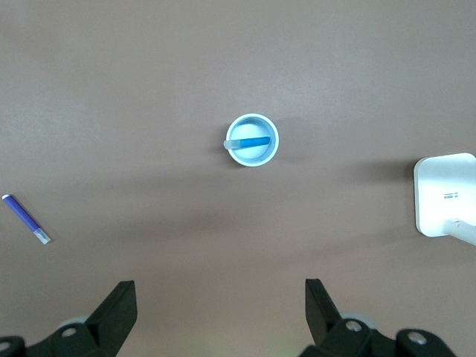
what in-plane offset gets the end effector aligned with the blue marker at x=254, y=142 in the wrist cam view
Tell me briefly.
Move 43mm right and 85mm up to align with the blue marker at x=254, y=142.
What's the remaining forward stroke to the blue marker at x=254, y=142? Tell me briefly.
I'd say 397mm.
